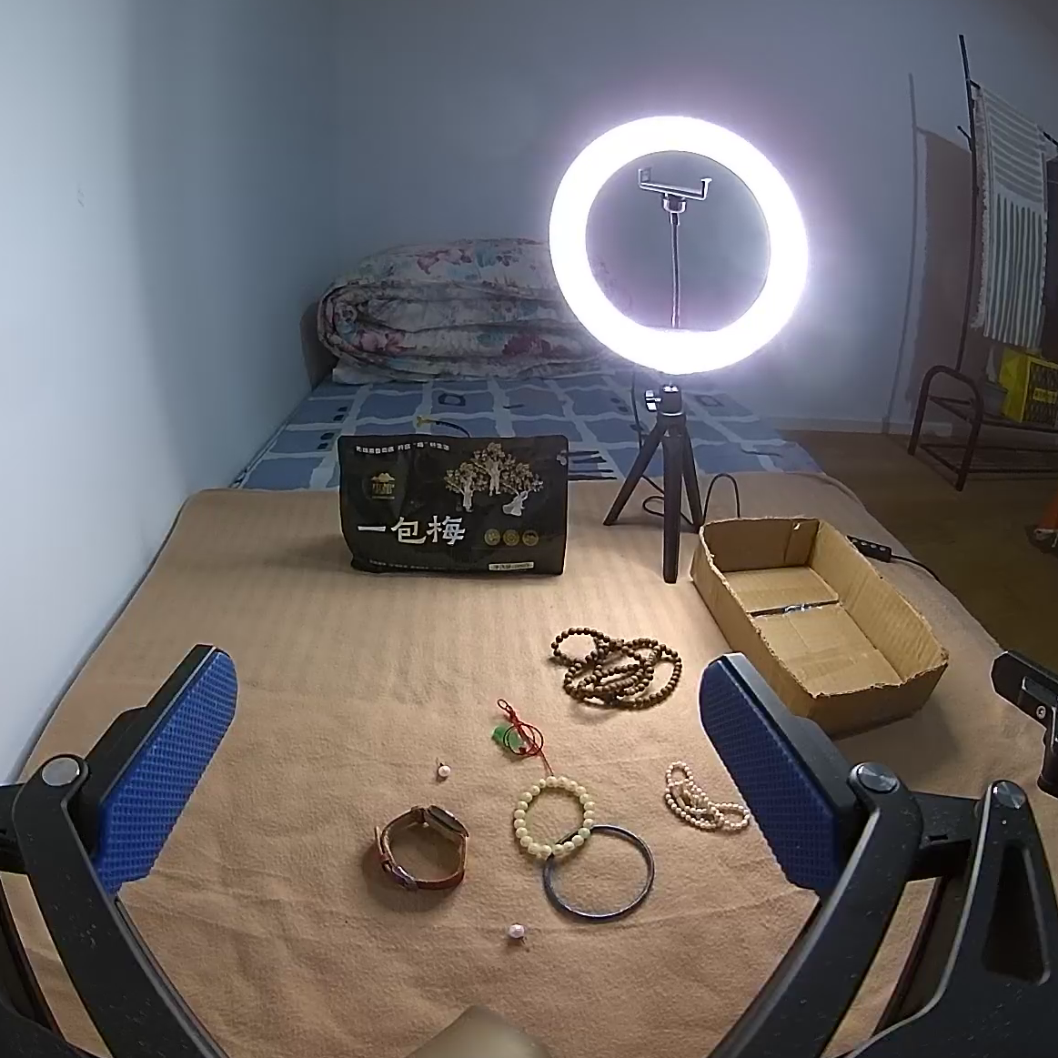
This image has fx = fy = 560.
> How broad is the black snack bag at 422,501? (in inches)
5.6 inches
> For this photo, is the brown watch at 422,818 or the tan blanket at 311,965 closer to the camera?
The tan blanket
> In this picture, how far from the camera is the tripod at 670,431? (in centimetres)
56.9 centimetres
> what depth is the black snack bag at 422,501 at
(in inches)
22.7 inches
